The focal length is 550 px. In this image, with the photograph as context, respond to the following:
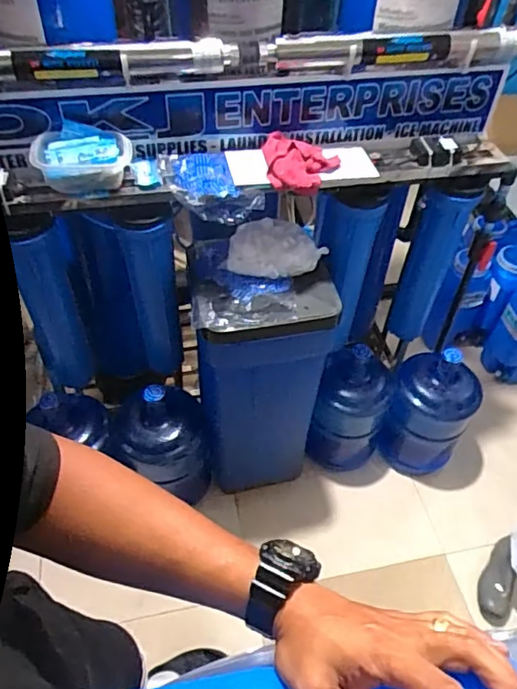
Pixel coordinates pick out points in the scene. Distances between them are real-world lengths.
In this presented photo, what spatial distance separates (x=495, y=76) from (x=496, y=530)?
123.2cm

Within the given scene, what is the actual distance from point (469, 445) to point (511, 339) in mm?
396

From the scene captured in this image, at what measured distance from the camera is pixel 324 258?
128.0 cm

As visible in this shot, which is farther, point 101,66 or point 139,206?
point 139,206

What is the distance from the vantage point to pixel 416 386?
62.70 inches

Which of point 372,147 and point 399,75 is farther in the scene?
point 372,147

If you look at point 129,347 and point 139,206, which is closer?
point 139,206

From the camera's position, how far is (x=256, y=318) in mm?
1172

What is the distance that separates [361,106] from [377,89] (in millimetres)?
45

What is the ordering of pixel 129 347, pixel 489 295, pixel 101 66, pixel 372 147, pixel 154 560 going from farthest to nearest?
1. pixel 489 295
2. pixel 129 347
3. pixel 372 147
4. pixel 101 66
5. pixel 154 560

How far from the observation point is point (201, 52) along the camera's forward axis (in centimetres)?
98.1

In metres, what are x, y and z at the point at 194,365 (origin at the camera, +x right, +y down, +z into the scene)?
(-0.226, 0.075, 1.957)

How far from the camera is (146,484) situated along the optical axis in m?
0.47

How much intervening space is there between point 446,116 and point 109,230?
2.615 ft

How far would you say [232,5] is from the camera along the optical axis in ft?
3.35

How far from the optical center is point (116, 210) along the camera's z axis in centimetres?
106.4

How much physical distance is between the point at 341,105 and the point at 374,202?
0.680 ft

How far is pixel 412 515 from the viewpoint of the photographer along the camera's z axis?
1.74 meters

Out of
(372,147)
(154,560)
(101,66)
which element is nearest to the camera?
(154,560)

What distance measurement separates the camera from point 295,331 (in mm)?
1194

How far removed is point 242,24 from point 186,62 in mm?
136

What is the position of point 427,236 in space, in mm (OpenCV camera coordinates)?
(468, -299, 1517)

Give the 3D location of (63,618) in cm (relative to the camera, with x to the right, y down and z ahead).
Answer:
(-25.2, 35.3, 70.7)
